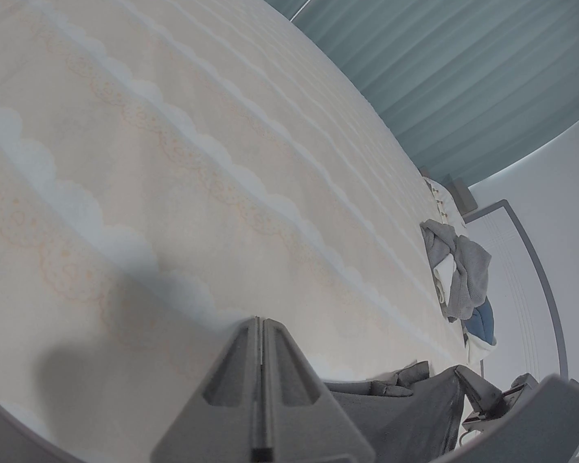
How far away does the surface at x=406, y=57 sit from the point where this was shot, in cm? 90.1 cm
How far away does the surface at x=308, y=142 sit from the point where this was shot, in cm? 20.1 cm
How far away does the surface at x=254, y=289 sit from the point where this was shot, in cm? 9.9 cm
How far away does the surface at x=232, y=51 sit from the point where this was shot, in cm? 17.7 cm
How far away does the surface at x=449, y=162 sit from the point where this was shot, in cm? 131.5 cm
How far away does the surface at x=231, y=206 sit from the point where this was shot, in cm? 10.6 cm
